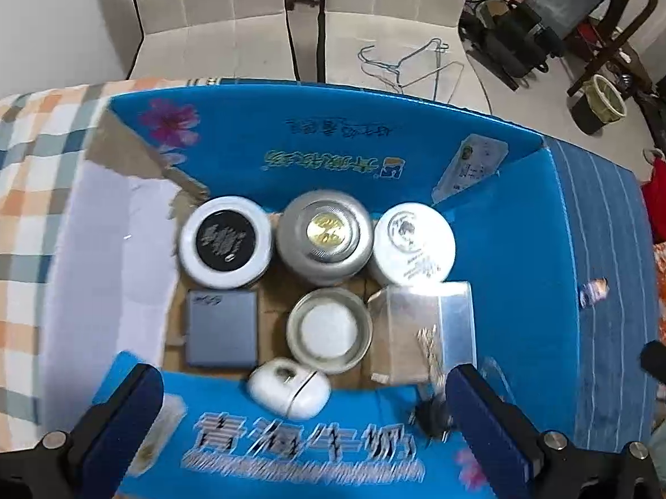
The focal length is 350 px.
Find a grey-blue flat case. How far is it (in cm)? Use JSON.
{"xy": [221, 327], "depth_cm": 24.5}
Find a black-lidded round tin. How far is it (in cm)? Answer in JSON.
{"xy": [225, 241], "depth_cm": 26.2}
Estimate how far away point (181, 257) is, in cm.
26.1
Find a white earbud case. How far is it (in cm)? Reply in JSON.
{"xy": [288, 388], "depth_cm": 22.7}
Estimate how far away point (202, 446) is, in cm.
19.2
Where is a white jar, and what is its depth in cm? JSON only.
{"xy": [412, 241], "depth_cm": 25.4}
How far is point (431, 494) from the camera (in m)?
0.16
